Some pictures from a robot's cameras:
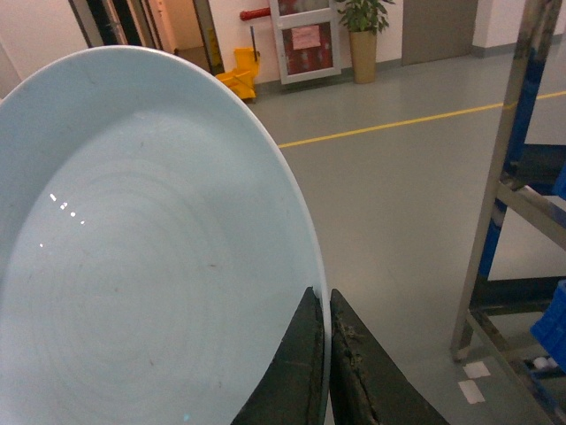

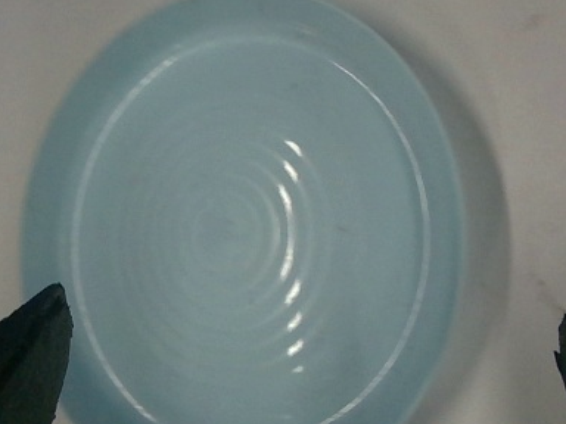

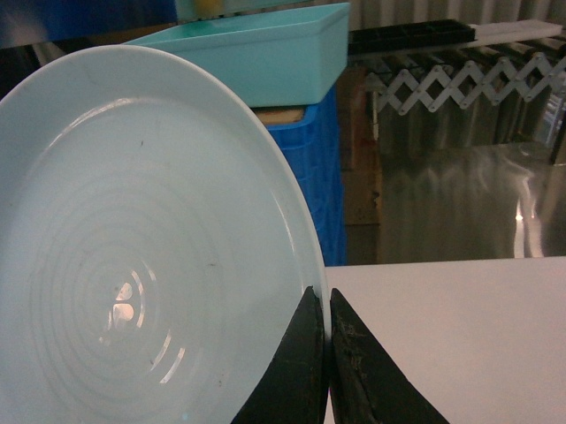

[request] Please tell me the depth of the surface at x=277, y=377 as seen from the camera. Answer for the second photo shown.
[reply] 214 millimetres
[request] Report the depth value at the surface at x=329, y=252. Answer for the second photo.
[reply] 210 millimetres
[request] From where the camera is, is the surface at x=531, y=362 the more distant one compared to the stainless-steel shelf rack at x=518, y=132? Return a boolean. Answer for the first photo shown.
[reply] true
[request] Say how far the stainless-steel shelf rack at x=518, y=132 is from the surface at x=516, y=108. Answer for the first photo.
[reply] 53 millimetres
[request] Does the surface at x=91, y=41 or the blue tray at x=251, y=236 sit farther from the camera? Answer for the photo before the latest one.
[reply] the surface at x=91, y=41
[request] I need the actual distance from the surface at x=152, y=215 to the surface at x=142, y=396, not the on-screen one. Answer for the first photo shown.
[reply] 65 millimetres
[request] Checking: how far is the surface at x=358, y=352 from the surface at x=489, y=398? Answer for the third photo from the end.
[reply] 1232 millimetres
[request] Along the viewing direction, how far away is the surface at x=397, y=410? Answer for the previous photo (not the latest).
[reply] 191 millimetres
